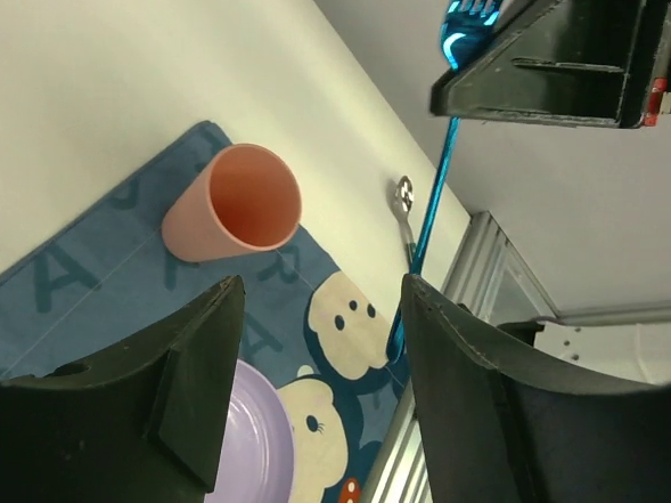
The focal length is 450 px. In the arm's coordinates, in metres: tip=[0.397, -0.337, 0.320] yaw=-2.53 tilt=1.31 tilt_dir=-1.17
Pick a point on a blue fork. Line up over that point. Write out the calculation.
Blue fork: pixel (477, 1)
Spot straight below the gripper: (109, 354)
Error right in the picture ≈ 0.036 m
Error up in the picture ≈ 0.107 m
Picture right, in the arm's axes = (cos(yaw), sin(yaw)) = (cos(-2.53), sin(-2.53)) = (-0.819, -0.574)
Picture up, in the arm's axes = (-sin(yaw), cos(yaw)) = (0.574, -0.819)
Move = error right * picture right + error up * picture up = 0.036 * (-0.819, -0.574) + 0.107 * (0.574, -0.819) = (0.032, -0.108) m
Target = tip + move = (0.397, -0.337) + (0.032, -0.108) = (0.429, -0.445) m
Length of the move = sqrt(0.032^2 + (-0.108)^2) = 0.113 m
Lined up before the move (within 0.02 m)? 0.113 >= 0.02, so no
